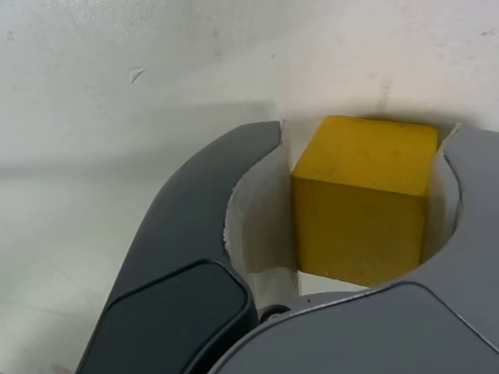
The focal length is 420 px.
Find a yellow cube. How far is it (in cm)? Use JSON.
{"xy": [362, 171], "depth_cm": 11.3}
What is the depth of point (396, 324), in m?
0.06
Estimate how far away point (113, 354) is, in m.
0.06
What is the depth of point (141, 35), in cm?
15.7
